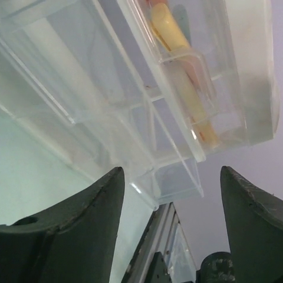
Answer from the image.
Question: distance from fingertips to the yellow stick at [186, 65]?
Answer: approximately 11.1 cm

